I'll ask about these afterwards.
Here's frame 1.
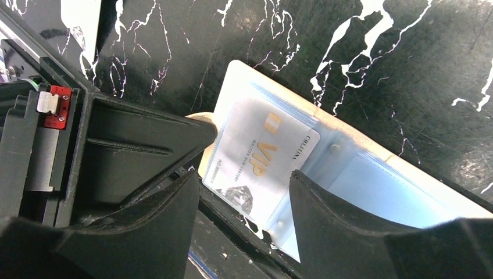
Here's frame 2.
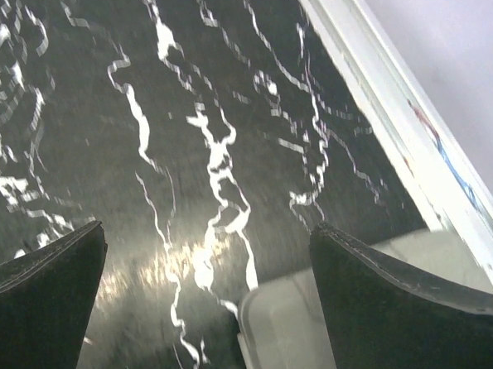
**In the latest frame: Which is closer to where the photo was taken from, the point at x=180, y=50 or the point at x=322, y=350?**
point at x=322, y=350

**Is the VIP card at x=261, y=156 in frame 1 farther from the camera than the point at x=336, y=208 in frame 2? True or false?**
False

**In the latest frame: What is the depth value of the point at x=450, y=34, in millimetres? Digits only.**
270

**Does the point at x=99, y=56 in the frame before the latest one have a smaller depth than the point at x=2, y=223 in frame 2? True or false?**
False

